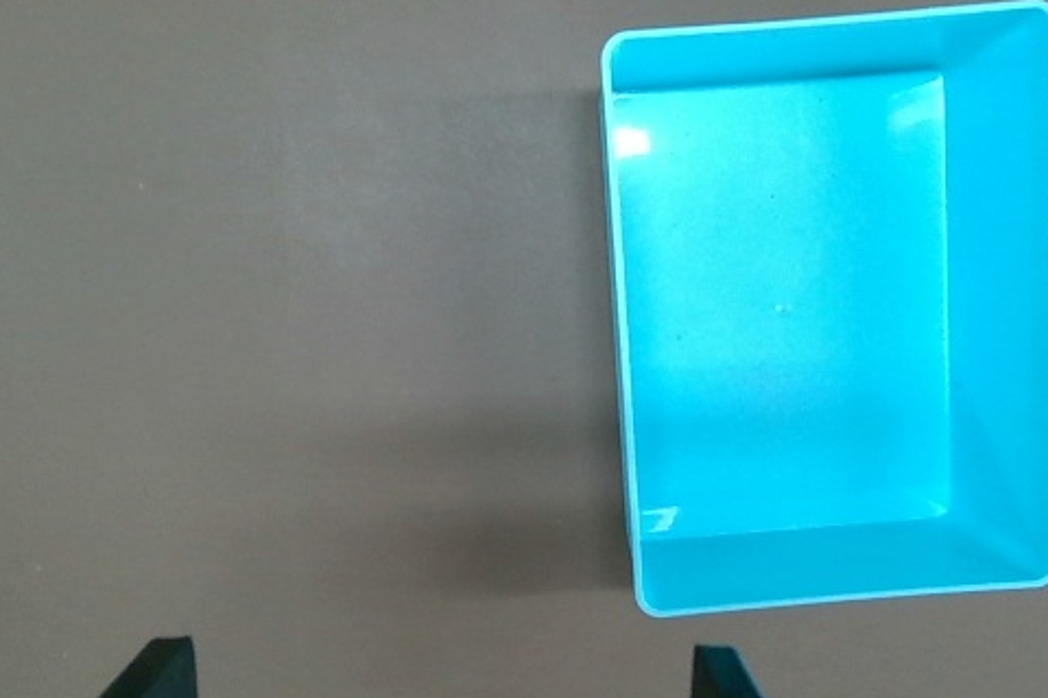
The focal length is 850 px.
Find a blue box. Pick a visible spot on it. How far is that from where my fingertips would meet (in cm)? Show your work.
Where the fingertips would meet: at (451, 666), depth ~ 16.4 cm
Blue box: at (1005, 278), depth ~ 49.6 cm
Ahead = object depth - fingertip depth = 49.6 - 16.4 = 33.2 cm
Right of the fingertips ~ 30.5 cm
Down from the fingertips ~ -10.8 cm
Distance = sqrt(ahead**2 + right**2 + down**2) = sqrt(33.2**2 + 30.5**2 + (-10.8)**2) = 46.4 cm
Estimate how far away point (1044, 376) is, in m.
0.468
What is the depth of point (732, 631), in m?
0.577
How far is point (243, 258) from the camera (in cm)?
54.8
